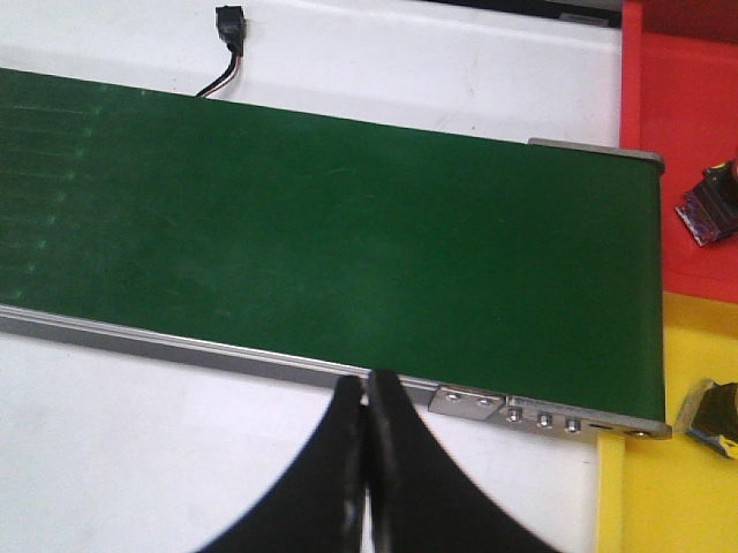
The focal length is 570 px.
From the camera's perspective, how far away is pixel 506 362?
28.7 centimetres

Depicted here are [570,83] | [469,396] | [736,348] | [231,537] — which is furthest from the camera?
[570,83]

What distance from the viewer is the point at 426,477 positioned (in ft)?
0.25

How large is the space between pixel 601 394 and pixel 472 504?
23.7cm

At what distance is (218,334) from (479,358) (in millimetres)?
133

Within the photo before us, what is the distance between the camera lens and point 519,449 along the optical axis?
0.34 meters

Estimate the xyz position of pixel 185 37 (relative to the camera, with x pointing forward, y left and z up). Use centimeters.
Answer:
(45.9, 14.4, 18.1)

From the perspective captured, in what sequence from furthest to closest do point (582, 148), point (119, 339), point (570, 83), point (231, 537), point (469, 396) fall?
point (570, 83)
point (582, 148)
point (119, 339)
point (469, 396)
point (231, 537)

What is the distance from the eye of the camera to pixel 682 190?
40.4cm

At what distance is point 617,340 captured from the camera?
29.1cm

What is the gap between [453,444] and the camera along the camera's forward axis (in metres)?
0.34

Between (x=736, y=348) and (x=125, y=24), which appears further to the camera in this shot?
(x=125, y=24)

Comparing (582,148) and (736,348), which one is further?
(736,348)

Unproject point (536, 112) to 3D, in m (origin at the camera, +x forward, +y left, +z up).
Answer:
(0.431, -0.130, 0.114)

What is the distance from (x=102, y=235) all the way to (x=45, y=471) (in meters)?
0.14

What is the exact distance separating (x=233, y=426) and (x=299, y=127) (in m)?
0.18

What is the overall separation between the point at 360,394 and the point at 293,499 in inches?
1.30

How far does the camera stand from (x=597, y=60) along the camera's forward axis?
450 mm

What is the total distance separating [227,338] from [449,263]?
0.12 metres

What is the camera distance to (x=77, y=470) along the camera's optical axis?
0.33 m

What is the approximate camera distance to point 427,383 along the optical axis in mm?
284

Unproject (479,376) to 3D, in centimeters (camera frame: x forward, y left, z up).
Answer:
(28.4, -5.7, -5.6)

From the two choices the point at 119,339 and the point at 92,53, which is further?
the point at 92,53
